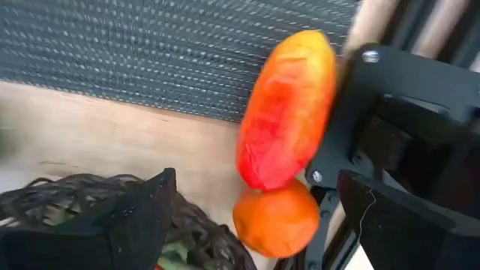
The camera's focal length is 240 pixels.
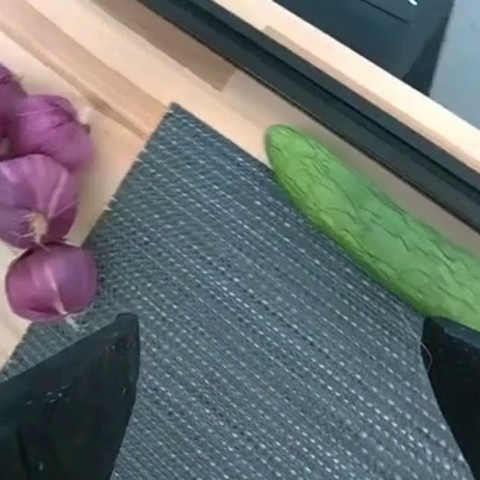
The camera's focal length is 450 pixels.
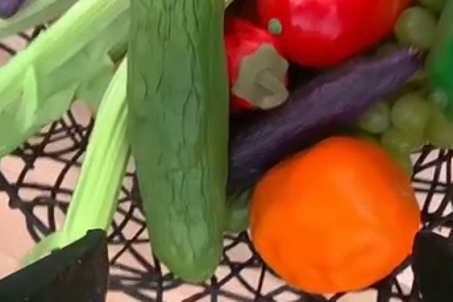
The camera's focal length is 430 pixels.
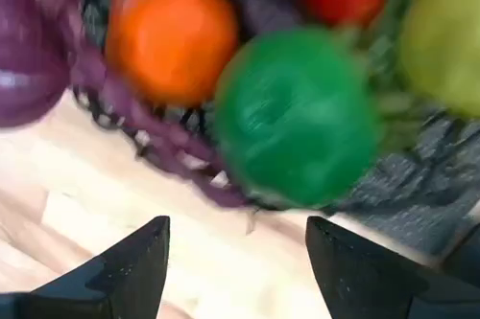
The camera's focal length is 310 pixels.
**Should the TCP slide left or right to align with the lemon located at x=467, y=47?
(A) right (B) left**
A

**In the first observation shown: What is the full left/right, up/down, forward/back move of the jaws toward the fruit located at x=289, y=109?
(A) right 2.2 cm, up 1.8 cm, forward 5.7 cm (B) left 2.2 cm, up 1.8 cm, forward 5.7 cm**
A

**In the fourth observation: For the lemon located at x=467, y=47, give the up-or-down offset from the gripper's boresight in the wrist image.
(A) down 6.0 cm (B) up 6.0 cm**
B

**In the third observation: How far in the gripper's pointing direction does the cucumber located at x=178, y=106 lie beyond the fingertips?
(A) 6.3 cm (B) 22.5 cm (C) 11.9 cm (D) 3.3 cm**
A

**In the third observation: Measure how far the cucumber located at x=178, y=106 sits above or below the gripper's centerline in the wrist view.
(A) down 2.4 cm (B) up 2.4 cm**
B

